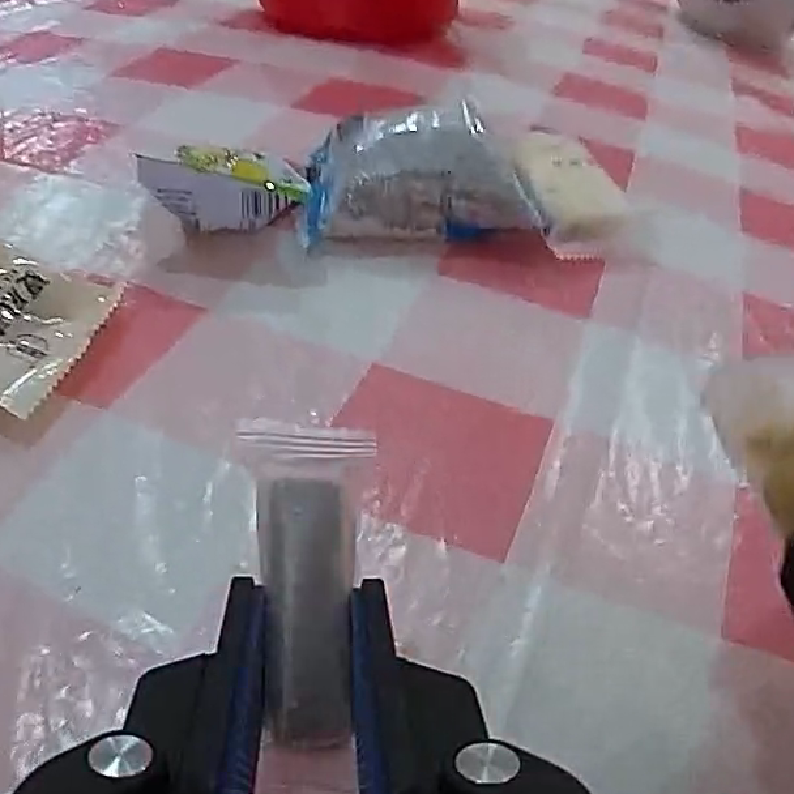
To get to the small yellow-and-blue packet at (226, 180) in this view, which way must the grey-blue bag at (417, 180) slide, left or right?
left

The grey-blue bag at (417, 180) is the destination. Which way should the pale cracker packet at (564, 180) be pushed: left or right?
left

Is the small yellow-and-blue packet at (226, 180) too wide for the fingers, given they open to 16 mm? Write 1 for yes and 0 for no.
1

